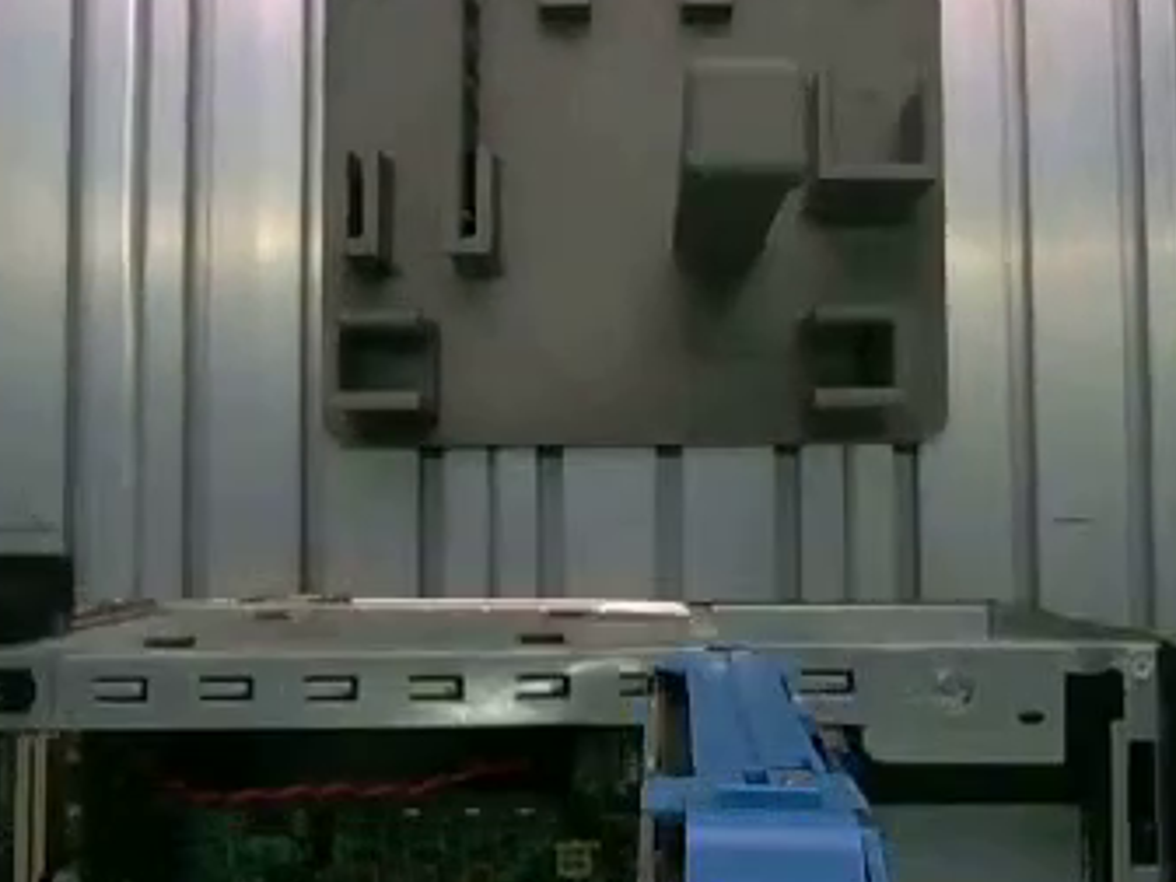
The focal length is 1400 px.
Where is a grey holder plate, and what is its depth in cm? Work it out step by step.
Pixel: (631, 211)
Opposite edges: (327, 115), (939, 115)
Size in the image = 939 - 327 = 612 px
Real size ≈ 20.3 cm
Distance from the camera = focal length * real size / size in the image = 1400 * 20.3 / 612 = 46.4 cm
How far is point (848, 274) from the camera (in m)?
0.466
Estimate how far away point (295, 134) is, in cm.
47.3
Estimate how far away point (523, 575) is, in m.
0.465
